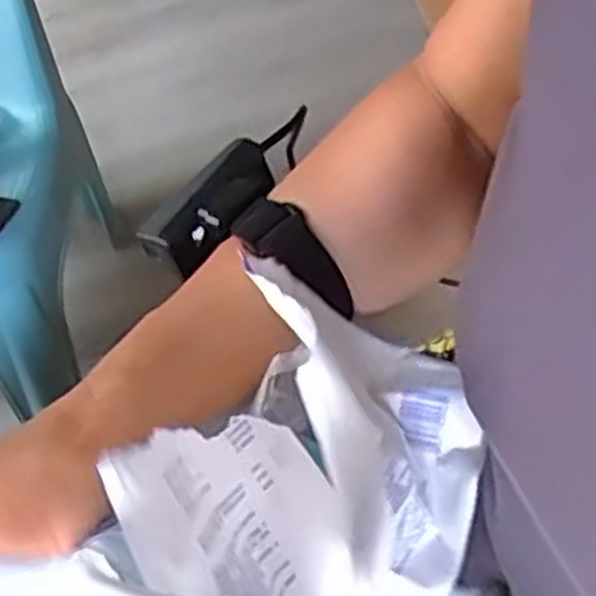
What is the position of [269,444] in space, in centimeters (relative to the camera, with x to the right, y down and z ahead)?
(-1.1, 5.5, 33.8)

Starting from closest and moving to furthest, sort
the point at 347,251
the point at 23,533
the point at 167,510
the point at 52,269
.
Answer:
the point at 167,510, the point at 23,533, the point at 347,251, the point at 52,269

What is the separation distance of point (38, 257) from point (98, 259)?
0.336 metres

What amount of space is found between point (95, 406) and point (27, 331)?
2.030 ft

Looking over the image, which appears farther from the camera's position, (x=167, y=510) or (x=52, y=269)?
(x=52, y=269)

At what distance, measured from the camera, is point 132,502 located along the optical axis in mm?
241

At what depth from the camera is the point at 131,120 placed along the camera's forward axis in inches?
56.74

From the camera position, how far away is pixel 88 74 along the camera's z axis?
1.472 m

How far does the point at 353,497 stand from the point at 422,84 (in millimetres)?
181

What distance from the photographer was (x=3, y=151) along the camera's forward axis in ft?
3.163

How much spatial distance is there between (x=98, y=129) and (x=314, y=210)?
1.095 m

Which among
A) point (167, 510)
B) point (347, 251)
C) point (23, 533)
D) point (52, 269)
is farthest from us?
point (52, 269)

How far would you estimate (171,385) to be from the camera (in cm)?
36.0

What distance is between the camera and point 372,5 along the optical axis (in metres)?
1.670

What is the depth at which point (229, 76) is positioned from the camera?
1527mm

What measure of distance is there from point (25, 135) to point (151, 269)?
11.34 inches

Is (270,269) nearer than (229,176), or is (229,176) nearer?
(270,269)

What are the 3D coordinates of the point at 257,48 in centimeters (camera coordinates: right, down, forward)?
(-7.3, -42.0, 156.1)

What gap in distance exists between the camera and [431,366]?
38.1 cm

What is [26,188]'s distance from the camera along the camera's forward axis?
0.909m

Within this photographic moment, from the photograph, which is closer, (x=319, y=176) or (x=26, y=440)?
(x=26, y=440)

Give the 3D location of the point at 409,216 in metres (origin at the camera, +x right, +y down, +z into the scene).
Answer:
(0.046, -0.034, 0.393)

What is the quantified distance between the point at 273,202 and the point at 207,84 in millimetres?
1165
